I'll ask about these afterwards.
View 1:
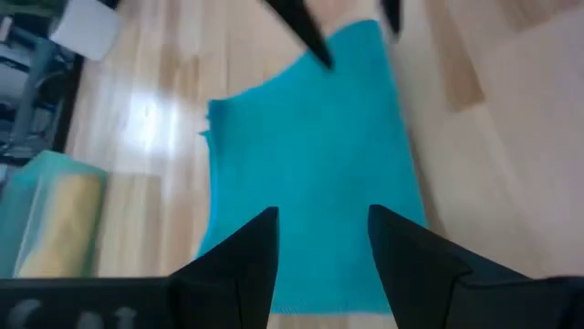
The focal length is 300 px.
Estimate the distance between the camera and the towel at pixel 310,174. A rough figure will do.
Depth: 18 centimetres.
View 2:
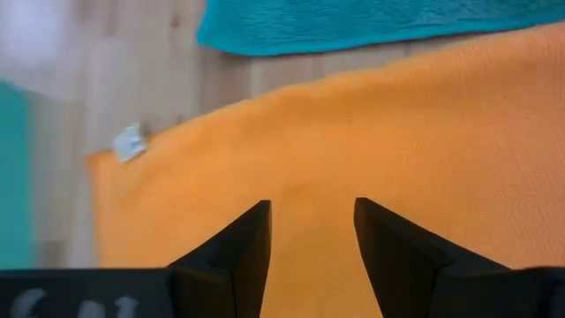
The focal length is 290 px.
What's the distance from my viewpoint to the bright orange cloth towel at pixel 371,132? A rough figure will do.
Close to 15 centimetres.
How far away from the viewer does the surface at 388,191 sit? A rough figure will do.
The surface at 388,191 sits about 14 centimetres away.
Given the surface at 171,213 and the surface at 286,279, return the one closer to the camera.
The surface at 286,279 is the nearer one.
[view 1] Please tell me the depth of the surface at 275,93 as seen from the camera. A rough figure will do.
22 centimetres or so.
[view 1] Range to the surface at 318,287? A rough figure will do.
It's roughly 16 centimetres from the lens.
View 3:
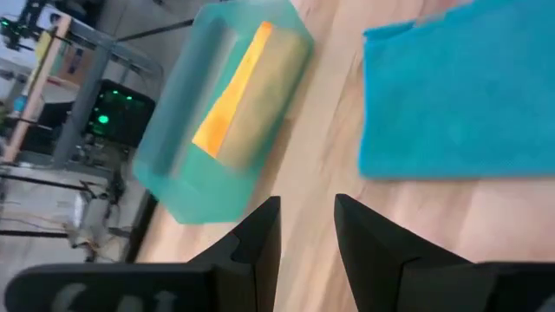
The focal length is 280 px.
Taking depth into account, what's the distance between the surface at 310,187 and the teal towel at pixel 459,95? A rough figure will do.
Roughly 14 centimetres in a straight line.
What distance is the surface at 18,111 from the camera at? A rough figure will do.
I'd say 202 centimetres.
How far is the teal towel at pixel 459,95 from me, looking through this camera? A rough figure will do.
Looks like 21 centimetres.
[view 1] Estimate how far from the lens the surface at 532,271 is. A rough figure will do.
It's about 11 centimetres away.
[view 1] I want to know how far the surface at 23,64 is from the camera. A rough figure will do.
It's about 264 centimetres away.
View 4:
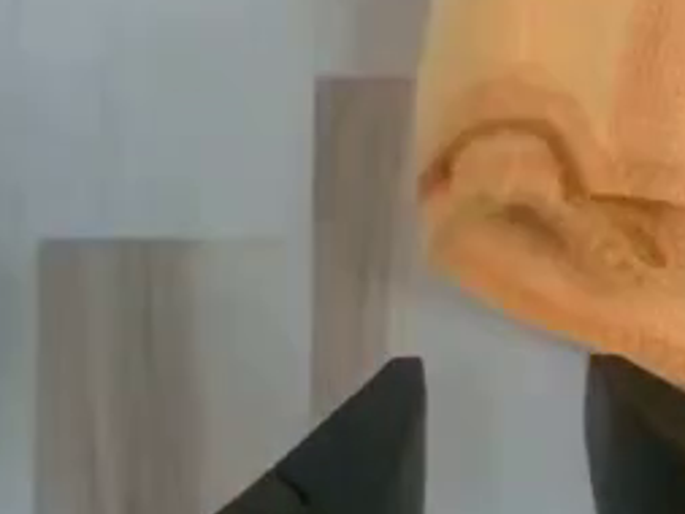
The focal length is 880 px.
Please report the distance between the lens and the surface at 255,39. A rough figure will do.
The camera is 14 centimetres from the surface at 255,39.
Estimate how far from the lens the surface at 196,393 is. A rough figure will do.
Close to 14 centimetres.
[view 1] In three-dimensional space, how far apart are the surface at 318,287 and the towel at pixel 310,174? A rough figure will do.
Around 6 centimetres, point to point.
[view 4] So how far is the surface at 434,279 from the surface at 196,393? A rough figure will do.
About 4 centimetres, straight-line.
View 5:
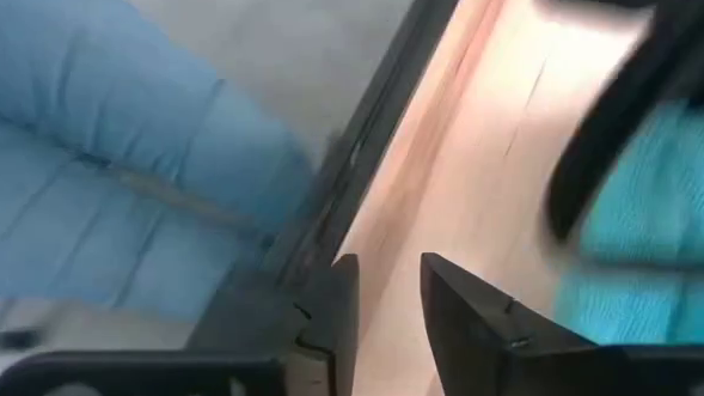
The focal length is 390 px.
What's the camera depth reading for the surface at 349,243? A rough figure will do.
Approximately 16 centimetres.
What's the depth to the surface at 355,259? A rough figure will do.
Depth: 10 centimetres.
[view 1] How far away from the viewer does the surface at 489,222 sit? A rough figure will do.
The depth is 12 centimetres.
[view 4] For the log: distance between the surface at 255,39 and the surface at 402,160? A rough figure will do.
I get 3 centimetres.
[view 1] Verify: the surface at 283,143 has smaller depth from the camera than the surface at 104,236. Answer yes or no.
yes
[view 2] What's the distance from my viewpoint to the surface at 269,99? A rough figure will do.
I'd say 17 centimetres.
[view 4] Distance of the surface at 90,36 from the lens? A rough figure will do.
Estimated at 14 centimetres.
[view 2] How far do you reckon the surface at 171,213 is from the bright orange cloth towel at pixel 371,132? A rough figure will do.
13 centimetres or so.
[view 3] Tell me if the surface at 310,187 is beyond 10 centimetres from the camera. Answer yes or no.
yes
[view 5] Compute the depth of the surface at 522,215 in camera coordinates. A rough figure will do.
Looks like 17 centimetres.
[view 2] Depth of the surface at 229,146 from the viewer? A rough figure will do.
I'd estimate 17 centimetres.
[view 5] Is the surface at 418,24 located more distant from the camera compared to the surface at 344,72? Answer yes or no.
no
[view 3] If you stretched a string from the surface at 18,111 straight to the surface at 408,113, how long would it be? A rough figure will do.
About 270 centimetres apart.
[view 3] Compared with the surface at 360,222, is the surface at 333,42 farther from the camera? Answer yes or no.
yes
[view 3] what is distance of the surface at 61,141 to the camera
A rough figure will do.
213 centimetres, roughly.
